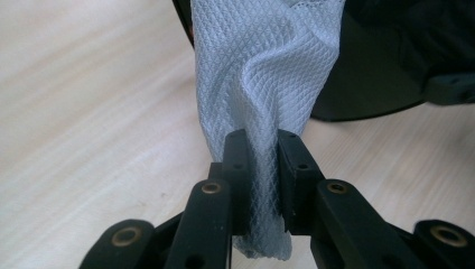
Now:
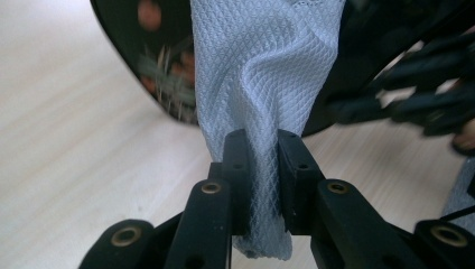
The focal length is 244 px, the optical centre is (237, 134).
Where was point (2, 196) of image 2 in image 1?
out of view
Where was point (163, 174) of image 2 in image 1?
[190, 154]
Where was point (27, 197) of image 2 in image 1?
[26, 177]
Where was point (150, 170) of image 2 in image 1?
[175, 150]
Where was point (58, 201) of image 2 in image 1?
[65, 182]
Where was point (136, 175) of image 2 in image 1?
[157, 155]
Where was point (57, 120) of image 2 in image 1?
[61, 83]
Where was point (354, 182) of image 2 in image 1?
[411, 173]
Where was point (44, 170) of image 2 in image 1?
[46, 145]
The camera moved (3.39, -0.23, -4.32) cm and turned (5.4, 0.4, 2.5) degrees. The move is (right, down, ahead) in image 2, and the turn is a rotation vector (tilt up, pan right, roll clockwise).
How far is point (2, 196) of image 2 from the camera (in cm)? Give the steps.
Same point in image 1: out of view, so can't triangulate
Estimated depth ≈ 20.4 cm
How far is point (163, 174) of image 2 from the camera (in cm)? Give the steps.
Same point in image 1: (190, 154)
Lens distortion: small
With the camera's turn undone = (190, 154) rotated by (-5.4, -0.4, -2.5) degrees = (189, 180)
Disparity in x = 189 - 163 = 26 px
Pixels from centre = 189 - 237 = -48 px
Depth = (focal length × move right - pixels from centre × move ahead) / disparity = (244 × 3.39 - (-48) × (-4.32)) / 26 = (827.16 - 207.36) / 26 = 619.8 / 26 = 23.8 cm
